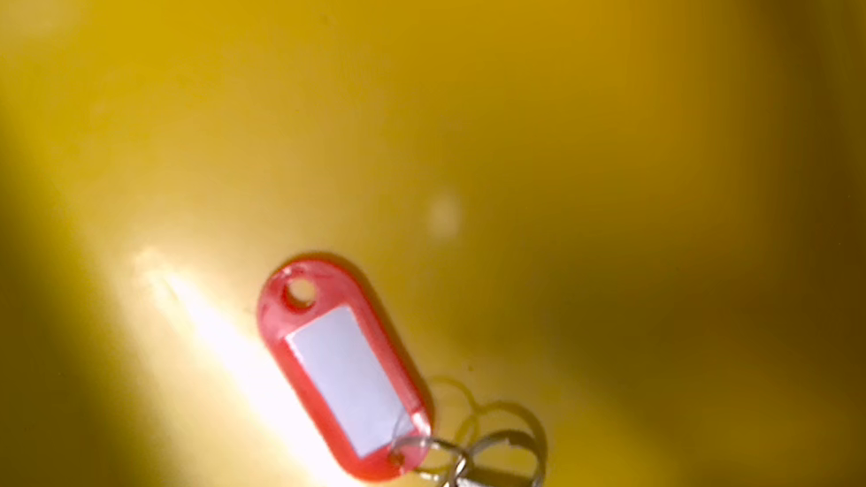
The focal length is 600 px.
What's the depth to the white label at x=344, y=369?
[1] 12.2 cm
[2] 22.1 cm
1
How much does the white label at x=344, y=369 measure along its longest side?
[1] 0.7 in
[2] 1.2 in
2
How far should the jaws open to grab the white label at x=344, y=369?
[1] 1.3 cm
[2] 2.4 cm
1
